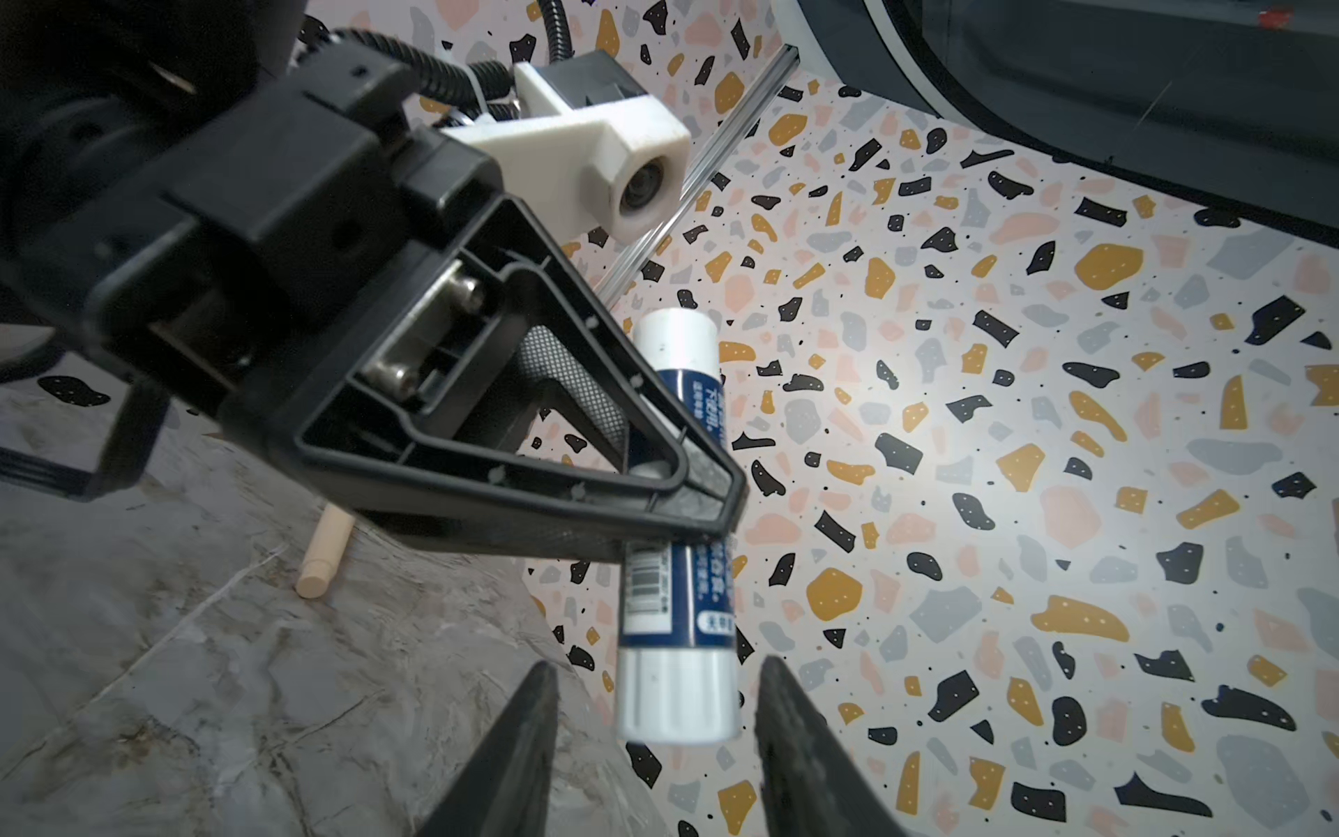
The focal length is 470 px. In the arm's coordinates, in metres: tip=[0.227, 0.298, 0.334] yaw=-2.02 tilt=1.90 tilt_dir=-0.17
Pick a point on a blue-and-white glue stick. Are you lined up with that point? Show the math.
Blue-and-white glue stick: pixel (676, 692)
Spot straight below the gripper: (653, 682)
Offset right in the image ≈ 0.002 m
Offset up in the image ≈ -0.007 m
Image right, in the arm's axes = (cos(yaw), sin(yaw)) = (cos(-2.02), sin(-2.02)) = (-0.434, -0.901)
Image up, in the arm's axes = (-sin(yaw), cos(yaw)) = (0.901, -0.434)
Move = offset right · image right + offset up · image up = 0.002 · (-0.434, -0.901) + (-0.007) · (0.901, -0.434) = (-0.007, 0.001) m
Target = tip + move = (0.227, 0.298) + (-0.007, 0.001) = (0.220, 0.299) m
Length of the move = √((-0.007)² + 0.001²) = 0.007 m
Lined up (within 0.02 m)? 0.007 < 0.02, so yes
